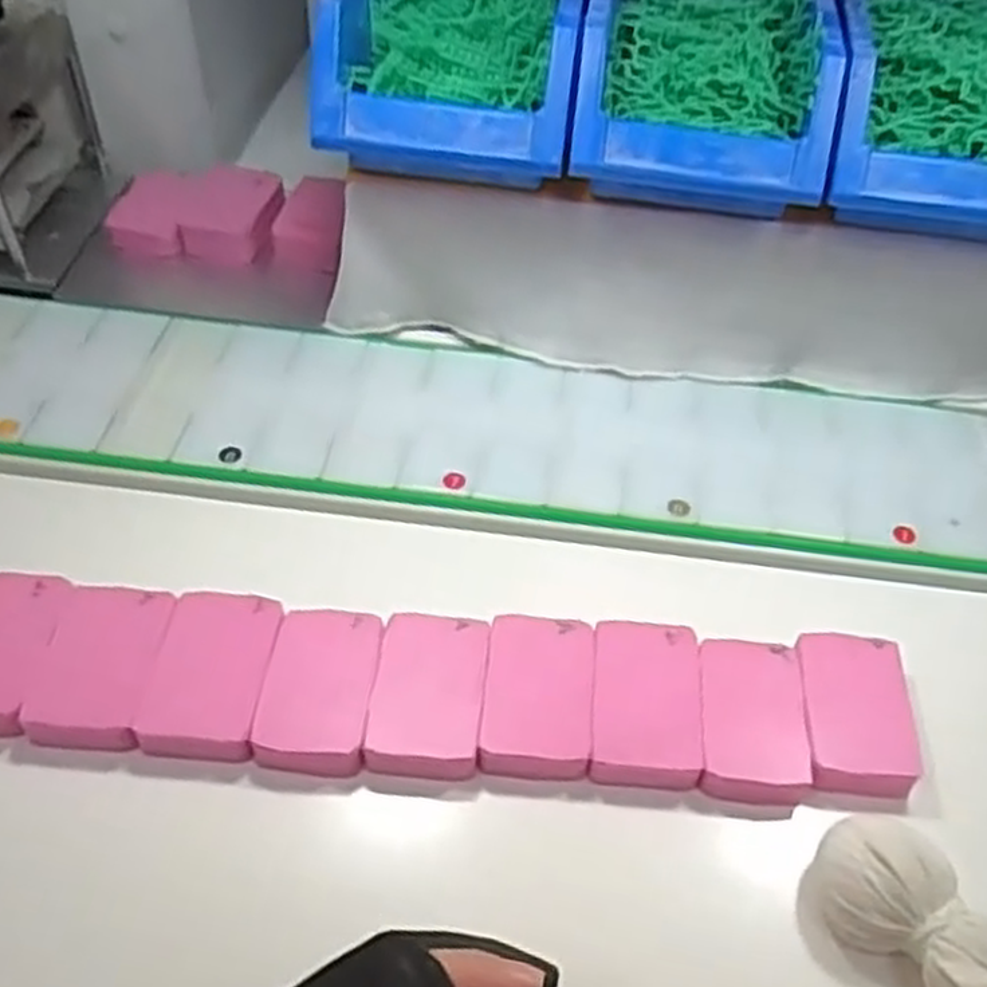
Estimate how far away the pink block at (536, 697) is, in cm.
43.0
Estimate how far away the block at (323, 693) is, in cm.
42.3
